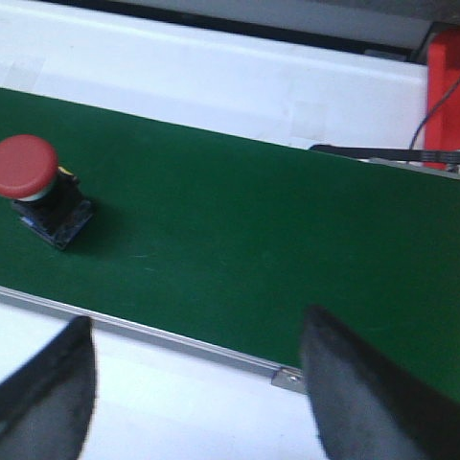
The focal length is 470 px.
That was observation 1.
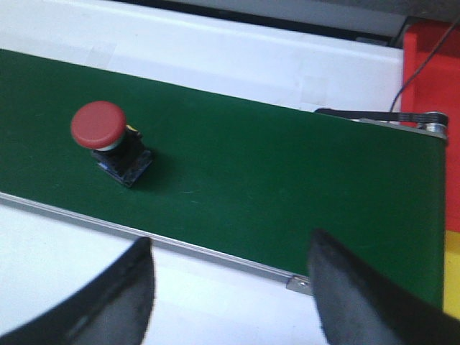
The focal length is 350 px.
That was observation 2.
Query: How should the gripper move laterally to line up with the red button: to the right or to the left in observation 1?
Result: left
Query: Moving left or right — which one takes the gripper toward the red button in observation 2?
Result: left
